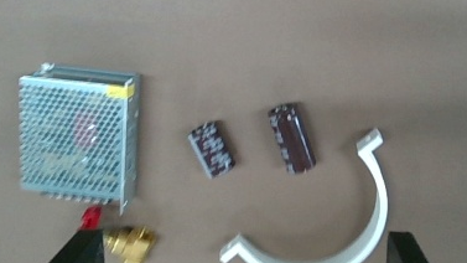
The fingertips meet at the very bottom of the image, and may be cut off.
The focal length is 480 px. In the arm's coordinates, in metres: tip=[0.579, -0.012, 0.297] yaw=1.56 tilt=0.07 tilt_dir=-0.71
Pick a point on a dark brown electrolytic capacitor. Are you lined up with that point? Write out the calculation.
Dark brown electrolytic capacitor: at (286, 123)
Where the gripper would land: (279, 96)
Error right in the image ≈ 0.007 m
Error up in the image ≈ -0.022 m
Image right, in the arm's axes = (cos(yaw), sin(yaw)) = (cos(1.56), sin(1.56)) = (0.011, 1.000)
Image up, in the arm's axes = (-sin(yaw), cos(yaw)) = (-1.000, 0.011)
Move = error right × image right + error up × image up = 0.007 × (0.011, 1.000) + (-0.022) × (-1.000, 0.011) = (0.022, 0.007) m
Goal = tip + move = (0.579, -0.012) + (0.022, 0.007) = (0.601, -0.005) m
Length of the move = √(0.022² + 0.007²) = 0.023 m
Lined up (within 0.02 m)? 0.023 ≥ 0.02, so no
